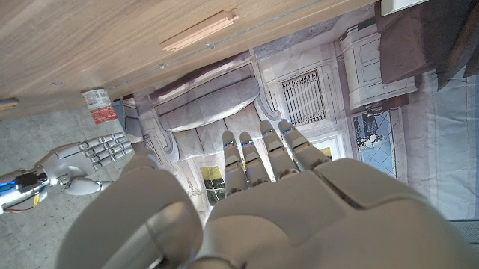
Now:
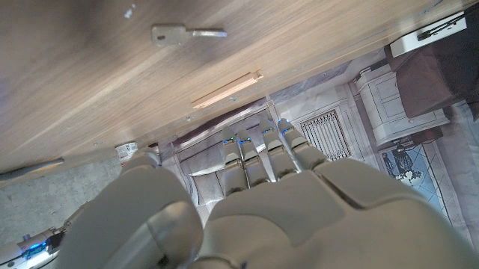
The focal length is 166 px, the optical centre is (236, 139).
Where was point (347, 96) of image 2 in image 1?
[331, 56]
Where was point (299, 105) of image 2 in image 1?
[282, 63]
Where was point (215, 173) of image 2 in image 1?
[196, 130]
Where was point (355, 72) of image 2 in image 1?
[342, 30]
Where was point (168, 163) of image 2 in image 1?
[146, 117]
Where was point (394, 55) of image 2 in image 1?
[383, 14]
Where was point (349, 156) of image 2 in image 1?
[324, 119]
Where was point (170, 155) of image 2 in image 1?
[147, 108]
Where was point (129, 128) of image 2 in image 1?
[92, 68]
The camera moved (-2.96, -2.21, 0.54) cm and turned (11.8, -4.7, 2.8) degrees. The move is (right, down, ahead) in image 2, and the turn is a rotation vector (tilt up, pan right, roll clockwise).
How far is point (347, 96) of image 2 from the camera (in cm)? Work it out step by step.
Same point in image 1: (331, 56)
Lens distortion: small, but non-square pixels can throw off triangulation
Depth ≈ 65.0 cm
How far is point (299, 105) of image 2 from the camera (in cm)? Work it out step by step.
Same point in image 1: (282, 63)
Lens distortion: small, but non-square pixels can throw off triangulation
Depth ≈ 69.4 cm
